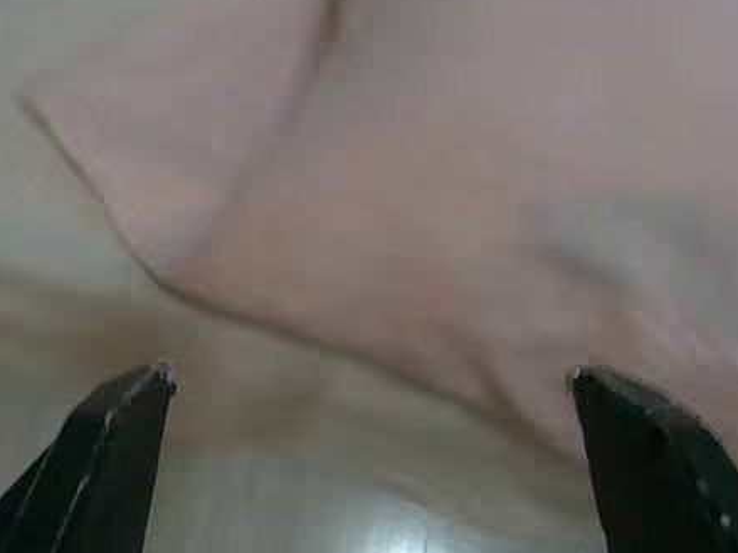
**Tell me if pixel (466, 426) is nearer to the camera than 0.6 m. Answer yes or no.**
yes

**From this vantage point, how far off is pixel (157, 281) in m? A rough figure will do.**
0.29

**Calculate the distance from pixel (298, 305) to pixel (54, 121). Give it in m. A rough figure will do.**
0.16

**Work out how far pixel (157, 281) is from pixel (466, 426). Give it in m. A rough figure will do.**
0.14

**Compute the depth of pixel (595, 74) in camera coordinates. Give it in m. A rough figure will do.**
0.20

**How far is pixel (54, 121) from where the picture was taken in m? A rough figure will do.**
0.32

